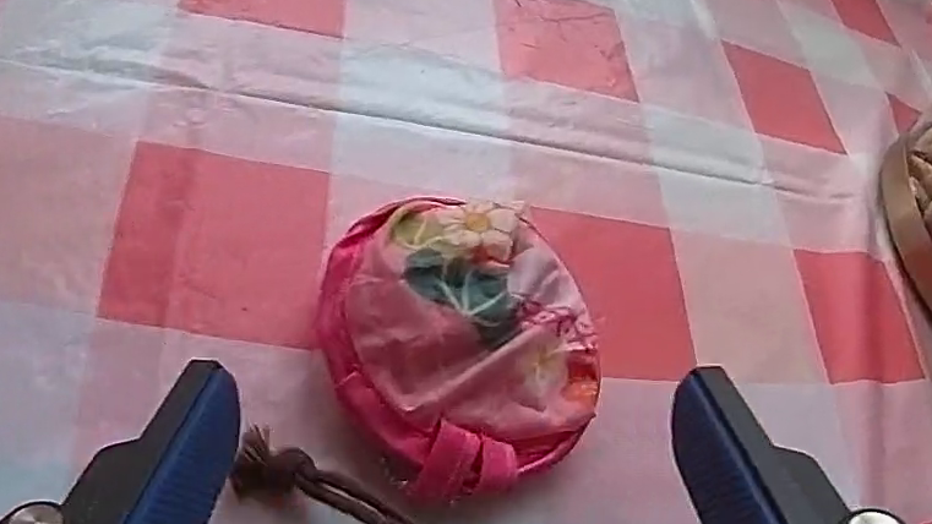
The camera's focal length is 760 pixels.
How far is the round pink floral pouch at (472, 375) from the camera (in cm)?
18.6
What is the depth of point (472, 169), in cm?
23.3
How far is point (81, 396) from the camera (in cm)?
15.5
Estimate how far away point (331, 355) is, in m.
0.17
